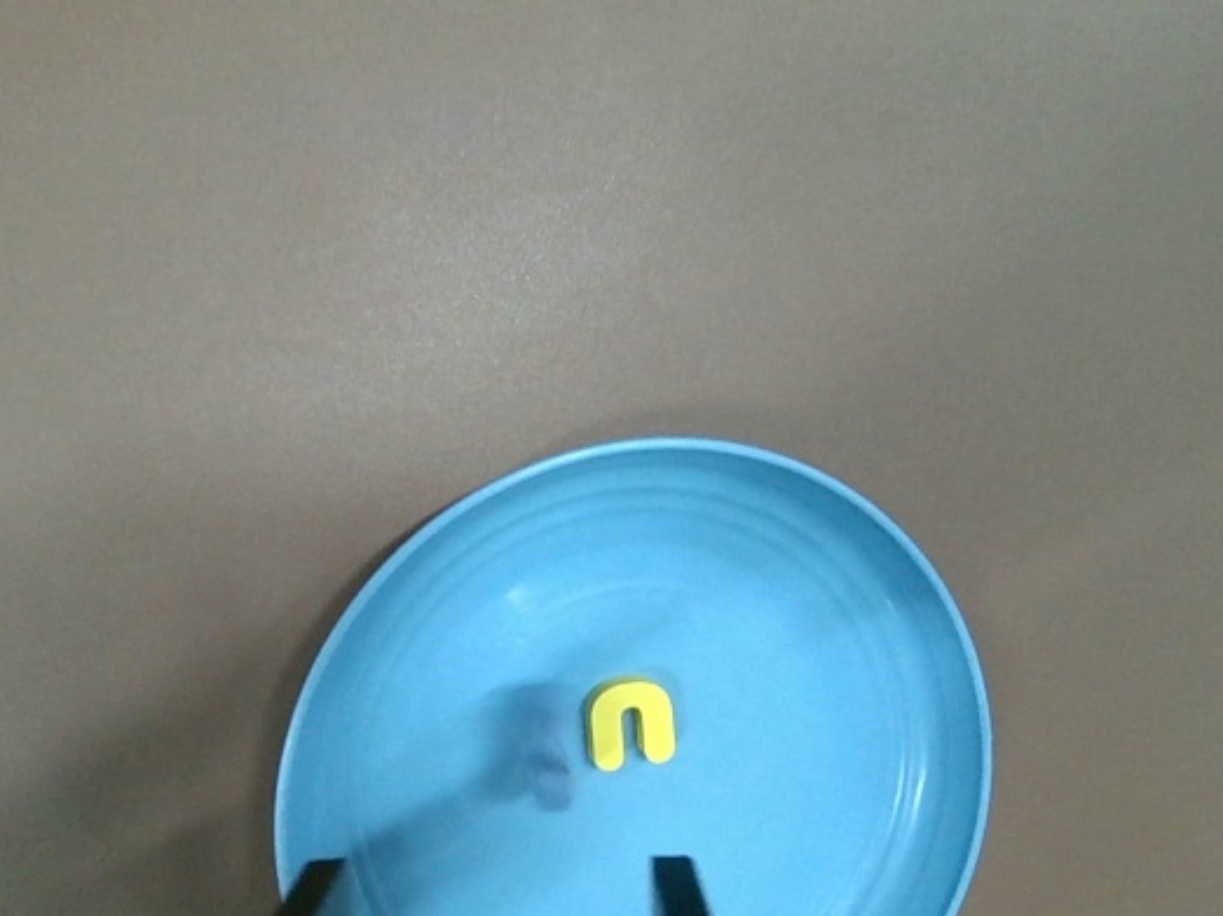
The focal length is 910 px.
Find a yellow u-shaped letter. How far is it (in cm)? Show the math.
Location: (619, 696)
Edge pixels: (589, 725), (673, 725)
Size in the image = 673 − 589 = 84 px
Physical size ≈ 2.4 cm
Distance = focal length × physical size / size in the image = 910 × 2.4 / 84 = 26.0 cm
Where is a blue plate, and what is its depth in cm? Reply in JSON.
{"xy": [713, 572], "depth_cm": 25.5}
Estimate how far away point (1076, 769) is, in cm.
29.7
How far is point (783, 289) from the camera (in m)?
0.255
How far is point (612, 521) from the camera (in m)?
0.245
